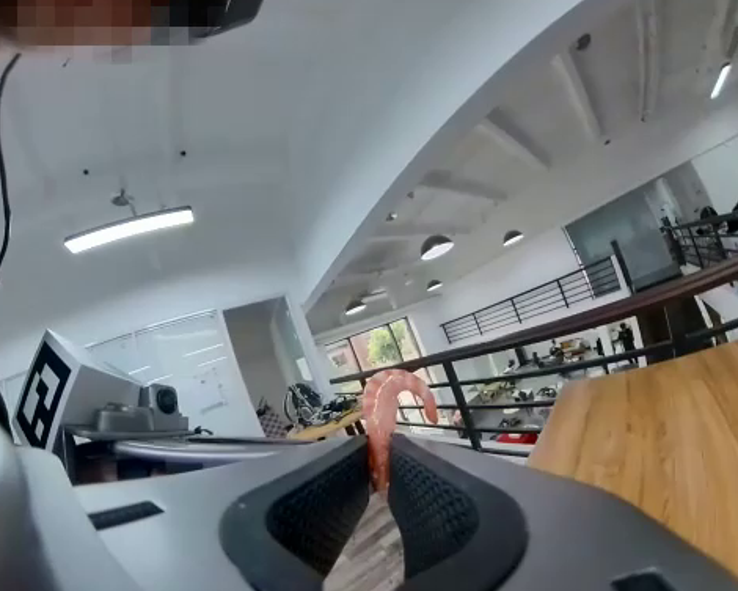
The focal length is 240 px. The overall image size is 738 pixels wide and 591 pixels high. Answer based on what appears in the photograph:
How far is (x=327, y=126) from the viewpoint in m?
2.023

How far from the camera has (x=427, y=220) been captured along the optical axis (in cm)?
517.2

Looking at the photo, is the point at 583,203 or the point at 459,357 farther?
the point at 583,203

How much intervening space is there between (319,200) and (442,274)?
5.700 m

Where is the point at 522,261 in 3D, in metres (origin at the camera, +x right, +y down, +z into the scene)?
(3.927, -0.952, 5.484)

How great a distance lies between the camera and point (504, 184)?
482.2 cm

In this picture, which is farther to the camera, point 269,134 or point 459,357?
point 269,134

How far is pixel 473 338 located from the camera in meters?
6.953

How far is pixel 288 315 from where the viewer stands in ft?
10.622

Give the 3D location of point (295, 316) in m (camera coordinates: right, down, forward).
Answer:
(-0.998, 0.278, 3.164)

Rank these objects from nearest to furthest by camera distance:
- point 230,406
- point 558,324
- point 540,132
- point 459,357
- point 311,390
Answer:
point 558,324
point 459,357
point 311,390
point 230,406
point 540,132

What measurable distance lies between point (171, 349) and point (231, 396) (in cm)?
93.1

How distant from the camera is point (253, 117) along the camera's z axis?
6.498 feet

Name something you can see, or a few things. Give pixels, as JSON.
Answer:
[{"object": "shrimp", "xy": [391, 404]}]

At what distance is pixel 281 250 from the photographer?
337.2 cm

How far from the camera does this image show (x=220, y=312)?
8.959 feet

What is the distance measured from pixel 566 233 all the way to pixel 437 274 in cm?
385.3

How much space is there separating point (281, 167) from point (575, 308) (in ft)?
21.359
